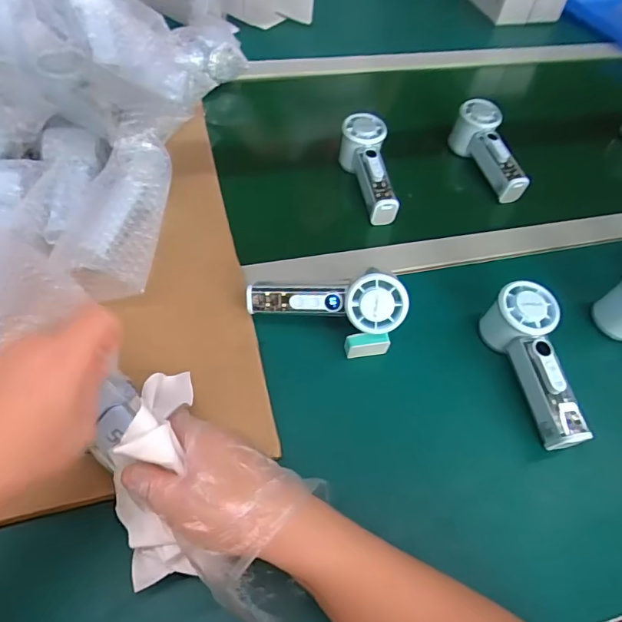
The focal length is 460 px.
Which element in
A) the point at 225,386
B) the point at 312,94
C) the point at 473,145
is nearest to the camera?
the point at 225,386

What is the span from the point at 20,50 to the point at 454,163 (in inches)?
22.76

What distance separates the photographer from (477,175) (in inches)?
25.45

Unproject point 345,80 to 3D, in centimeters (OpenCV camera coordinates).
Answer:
(9.7, -65.2, 130.1)

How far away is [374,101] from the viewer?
4.214ft

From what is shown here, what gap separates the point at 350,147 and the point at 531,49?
598 mm

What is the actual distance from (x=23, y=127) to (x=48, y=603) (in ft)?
1.563

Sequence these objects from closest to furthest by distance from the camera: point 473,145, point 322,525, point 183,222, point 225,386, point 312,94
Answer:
point 322,525
point 225,386
point 183,222
point 473,145
point 312,94

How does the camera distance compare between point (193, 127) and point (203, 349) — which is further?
point (193, 127)

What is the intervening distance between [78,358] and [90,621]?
20.2 centimetres

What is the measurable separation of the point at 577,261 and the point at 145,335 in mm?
512

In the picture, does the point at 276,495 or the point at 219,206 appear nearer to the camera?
the point at 276,495

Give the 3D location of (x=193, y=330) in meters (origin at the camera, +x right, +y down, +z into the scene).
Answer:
(-0.114, 0.019, 0.448)

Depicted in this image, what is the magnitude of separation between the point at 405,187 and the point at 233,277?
1.270ft

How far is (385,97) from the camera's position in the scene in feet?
4.177

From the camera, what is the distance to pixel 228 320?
45.9cm

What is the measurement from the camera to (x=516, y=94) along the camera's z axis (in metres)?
1.003

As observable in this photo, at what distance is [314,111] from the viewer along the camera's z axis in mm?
1383

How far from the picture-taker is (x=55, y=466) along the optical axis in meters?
0.265

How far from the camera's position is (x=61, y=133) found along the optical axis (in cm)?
51.1

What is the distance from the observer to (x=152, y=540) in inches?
12.28

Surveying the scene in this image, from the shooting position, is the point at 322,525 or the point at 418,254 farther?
the point at 418,254

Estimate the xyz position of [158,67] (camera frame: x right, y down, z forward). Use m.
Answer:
(-0.195, -0.312, 0.590)
